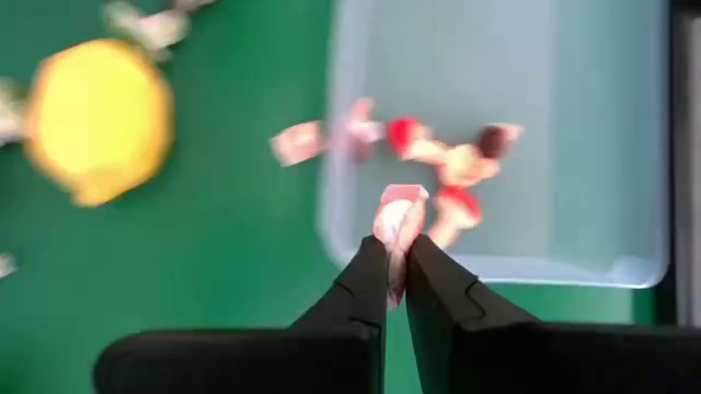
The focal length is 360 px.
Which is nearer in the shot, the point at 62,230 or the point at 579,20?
the point at 62,230

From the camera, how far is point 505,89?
0.907ft

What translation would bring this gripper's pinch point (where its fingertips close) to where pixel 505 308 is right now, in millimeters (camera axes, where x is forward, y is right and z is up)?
(-45, 18, -1)

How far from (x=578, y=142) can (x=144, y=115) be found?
0.304m

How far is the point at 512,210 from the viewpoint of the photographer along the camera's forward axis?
0.881 ft

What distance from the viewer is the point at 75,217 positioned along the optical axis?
18.5cm

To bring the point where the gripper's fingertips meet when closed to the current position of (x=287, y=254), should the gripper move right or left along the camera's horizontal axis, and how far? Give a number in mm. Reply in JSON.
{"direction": "left", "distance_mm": 48}

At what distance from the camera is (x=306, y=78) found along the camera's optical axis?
227mm

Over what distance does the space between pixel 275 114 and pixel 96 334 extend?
0.155 meters

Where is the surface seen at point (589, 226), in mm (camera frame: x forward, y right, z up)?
(281, 191, -22)

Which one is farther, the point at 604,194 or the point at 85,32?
the point at 604,194

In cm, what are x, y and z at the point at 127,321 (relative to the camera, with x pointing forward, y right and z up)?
(18.9, -11.9, -6.6)

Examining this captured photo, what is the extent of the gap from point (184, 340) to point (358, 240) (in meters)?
0.196

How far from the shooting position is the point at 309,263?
0.221 meters

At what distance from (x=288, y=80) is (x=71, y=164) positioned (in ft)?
0.413

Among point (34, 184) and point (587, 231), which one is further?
point (587, 231)

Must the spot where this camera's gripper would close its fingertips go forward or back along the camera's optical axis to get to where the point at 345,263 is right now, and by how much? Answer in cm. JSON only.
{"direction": "forward", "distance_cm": 11.6}

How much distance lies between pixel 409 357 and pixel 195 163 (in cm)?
18.2

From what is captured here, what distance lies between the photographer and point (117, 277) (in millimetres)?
189

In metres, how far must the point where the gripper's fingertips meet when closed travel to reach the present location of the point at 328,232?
0.118

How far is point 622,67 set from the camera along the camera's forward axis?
294 mm

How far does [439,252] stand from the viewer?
9.3 cm

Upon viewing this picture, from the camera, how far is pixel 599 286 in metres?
0.278

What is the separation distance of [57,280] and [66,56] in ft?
0.367

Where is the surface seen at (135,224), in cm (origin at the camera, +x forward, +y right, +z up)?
(19.3, -11.7, -1.5)
